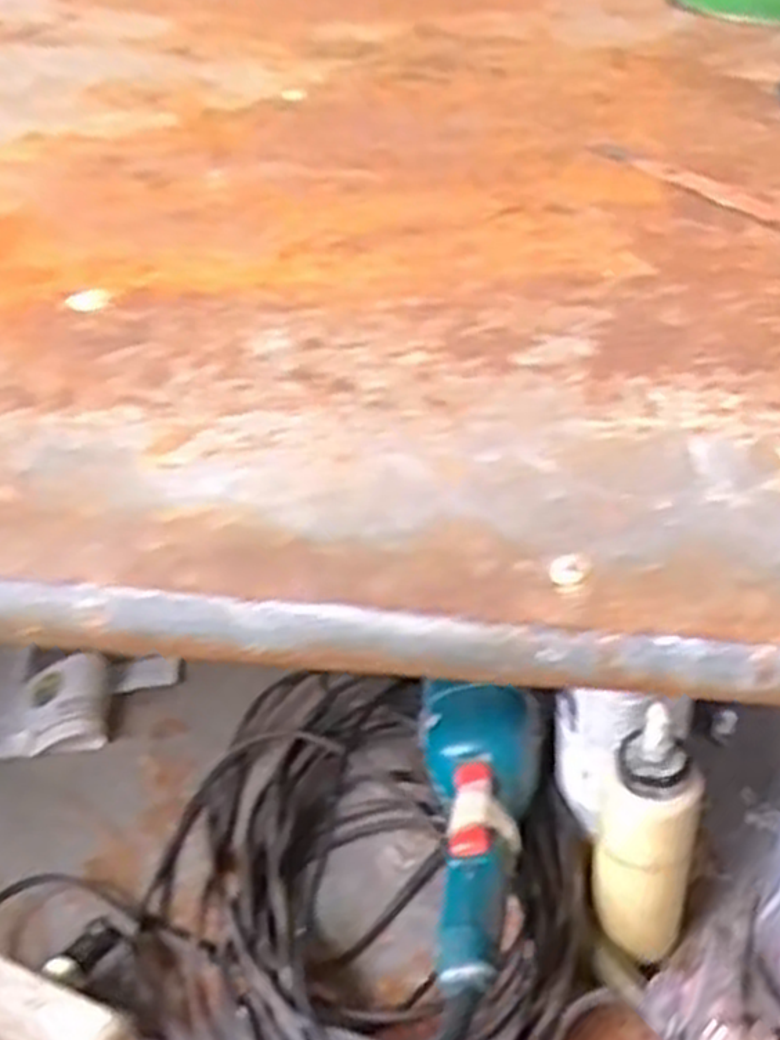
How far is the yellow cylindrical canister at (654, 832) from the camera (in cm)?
59.3
